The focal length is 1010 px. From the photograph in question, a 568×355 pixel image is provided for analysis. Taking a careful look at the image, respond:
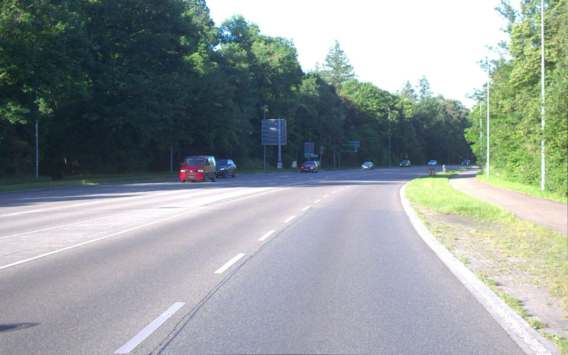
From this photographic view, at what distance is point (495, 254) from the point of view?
718 inches

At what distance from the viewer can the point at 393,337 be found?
30.5 feet

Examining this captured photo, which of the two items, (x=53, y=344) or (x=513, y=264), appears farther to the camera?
(x=513, y=264)

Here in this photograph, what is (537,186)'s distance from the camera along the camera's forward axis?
1944 inches

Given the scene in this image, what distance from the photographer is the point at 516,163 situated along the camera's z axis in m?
64.9

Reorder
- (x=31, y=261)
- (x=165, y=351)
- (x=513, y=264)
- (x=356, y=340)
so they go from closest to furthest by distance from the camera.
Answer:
(x=165, y=351) → (x=356, y=340) → (x=31, y=261) → (x=513, y=264)

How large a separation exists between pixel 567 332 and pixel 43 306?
17.9 ft

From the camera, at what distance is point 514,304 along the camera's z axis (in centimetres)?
1159

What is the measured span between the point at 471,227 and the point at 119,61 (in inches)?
2186

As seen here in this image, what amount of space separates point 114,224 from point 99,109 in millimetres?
53303

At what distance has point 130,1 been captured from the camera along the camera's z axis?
78.2 metres

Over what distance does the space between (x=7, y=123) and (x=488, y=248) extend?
50.2 meters

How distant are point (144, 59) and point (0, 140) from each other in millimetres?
17501

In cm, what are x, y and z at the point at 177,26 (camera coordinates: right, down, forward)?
(-813, -1141, 7901)

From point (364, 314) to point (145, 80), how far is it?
66.0 meters

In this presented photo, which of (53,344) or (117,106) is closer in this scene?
(53,344)

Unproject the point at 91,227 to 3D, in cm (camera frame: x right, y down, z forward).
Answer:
(-444, 125, 2363)

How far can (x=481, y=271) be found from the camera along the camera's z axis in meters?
15.3

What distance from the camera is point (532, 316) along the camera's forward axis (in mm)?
10745

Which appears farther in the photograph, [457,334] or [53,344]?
[457,334]

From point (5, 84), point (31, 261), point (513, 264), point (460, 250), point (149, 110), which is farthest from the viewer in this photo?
point (149, 110)

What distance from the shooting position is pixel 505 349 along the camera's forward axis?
28.9 feet

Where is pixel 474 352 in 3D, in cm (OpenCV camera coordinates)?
(167, 154, 880)
